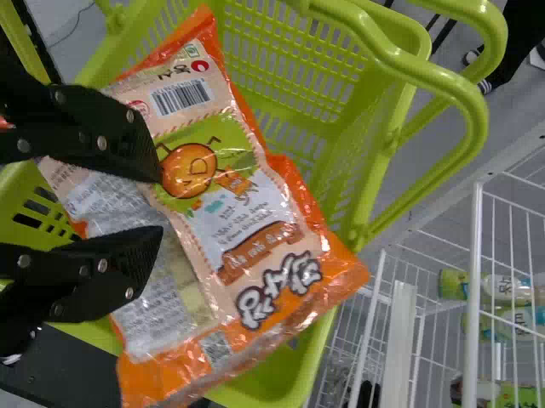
Depth-wise, the orange snack bag at (230,212) or point (4,267): which comes first?
point (4,267)

From the viewpoint of this shot, is point (257,203) under 10 centimetres away?
no

Estimate the distance between the camera and point (216,51).
22.8 centimetres

Could you estimate how far point (190,180) is from the camera?
20.1 centimetres

how far away is point (167,266) from the camera in this shot
19.9 centimetres

Find the depth of point (203,93).
21.1 centimetres

